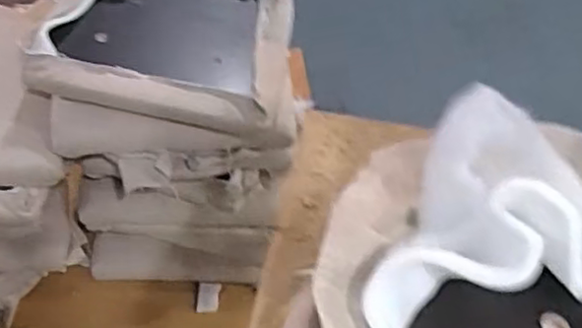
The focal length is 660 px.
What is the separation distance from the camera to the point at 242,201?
4.391 feet

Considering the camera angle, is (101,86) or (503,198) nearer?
(503,198)

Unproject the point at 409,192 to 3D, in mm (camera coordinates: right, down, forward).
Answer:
(98, 23, 595)

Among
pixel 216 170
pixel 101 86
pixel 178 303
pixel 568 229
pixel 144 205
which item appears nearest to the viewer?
pixel 568 229

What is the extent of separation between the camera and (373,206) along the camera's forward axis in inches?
23.34

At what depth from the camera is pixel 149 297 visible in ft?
5.235

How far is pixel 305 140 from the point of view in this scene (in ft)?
2.527

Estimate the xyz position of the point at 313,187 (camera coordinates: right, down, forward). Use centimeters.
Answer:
(2.1, 2.4, 72.5)

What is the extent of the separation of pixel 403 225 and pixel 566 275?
0.120 meters

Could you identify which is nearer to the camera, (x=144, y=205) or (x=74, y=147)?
(x=74, y=147)

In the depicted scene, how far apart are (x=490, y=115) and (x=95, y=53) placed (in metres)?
0.862

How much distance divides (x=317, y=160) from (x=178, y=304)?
95.5cm

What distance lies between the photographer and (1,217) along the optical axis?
1.154m

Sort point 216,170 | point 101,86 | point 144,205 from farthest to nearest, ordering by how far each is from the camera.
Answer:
1. point 144,205
2. point 216,170
3. point 101,86

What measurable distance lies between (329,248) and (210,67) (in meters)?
0.736

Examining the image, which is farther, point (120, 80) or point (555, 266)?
point (120, 80)

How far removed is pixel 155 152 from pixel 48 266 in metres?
0.376

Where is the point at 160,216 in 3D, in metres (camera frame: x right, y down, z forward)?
(-0.280, 0.110, 1.398)

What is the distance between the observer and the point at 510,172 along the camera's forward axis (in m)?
0.523

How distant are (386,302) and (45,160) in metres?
0.835

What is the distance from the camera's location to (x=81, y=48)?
3.863 feet

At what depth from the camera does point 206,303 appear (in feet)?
5.147

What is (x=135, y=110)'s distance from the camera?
1150 mm
